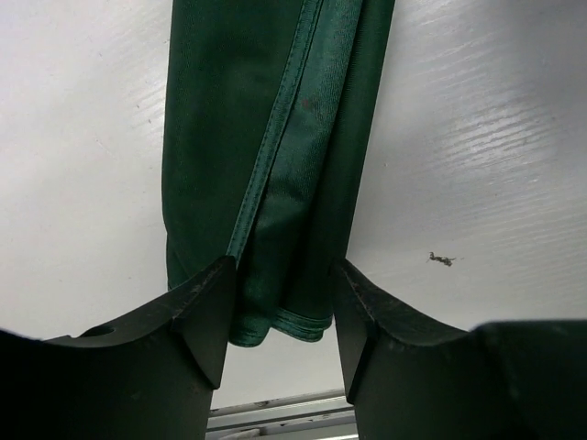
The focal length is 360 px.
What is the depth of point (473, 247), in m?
0.174
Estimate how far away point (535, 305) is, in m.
0.181
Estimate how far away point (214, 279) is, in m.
0.123
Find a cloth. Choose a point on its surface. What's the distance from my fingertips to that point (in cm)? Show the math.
Where the fingertips would meet: pixel (281, 264), depth ≈ 14.9 cm
Cloth: pixel (273, 80), depth ≈ 14.3 cm
Forward = object depth − fingertip depth = 14.3 − 14.9 = -0.6 cm
Right of the fingertips ≈ -0.3 cm
Down from the fingertips ≈ -7.4 cm
Straight-line distance = √(forward² + right² + down²) = √((-0.6)² + (-0.3)² + (-7.4)²) = 7.4 cm
